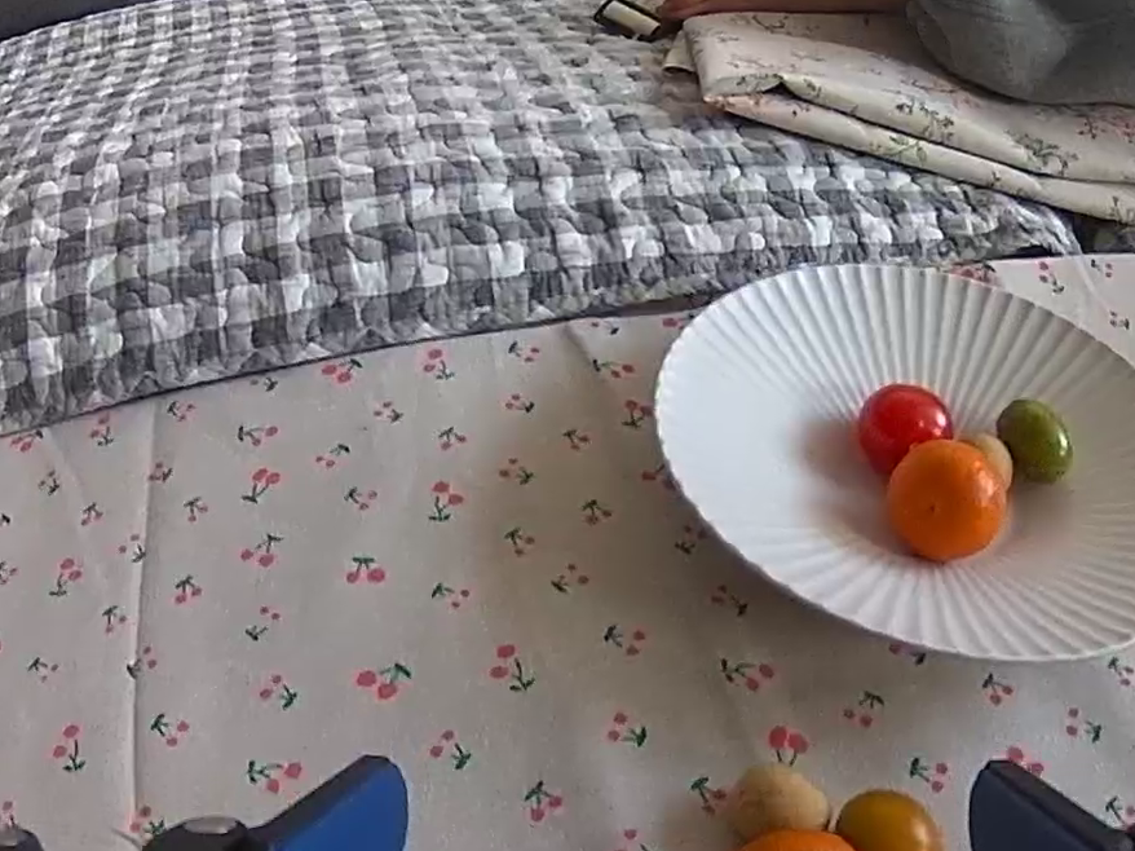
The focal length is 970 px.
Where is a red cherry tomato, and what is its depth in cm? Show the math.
Location: (897, 418)
Edges: (861, 445), (938, 399)
Span in pixels = sqrt((938 - 861)^2 + (445 - 399)^2) = 90 px
Physical span: about 3.6 cm
Depth = focal length * physical span / span in pixels = 970 * 3.6 / 90 = 38.8 cm
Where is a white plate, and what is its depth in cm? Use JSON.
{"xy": [1099, 558], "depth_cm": 32.9}
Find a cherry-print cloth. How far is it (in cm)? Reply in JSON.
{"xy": [107, 629], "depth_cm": 30.2}
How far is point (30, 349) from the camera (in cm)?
35.4
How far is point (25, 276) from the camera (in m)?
0.356
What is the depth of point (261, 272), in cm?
38.9
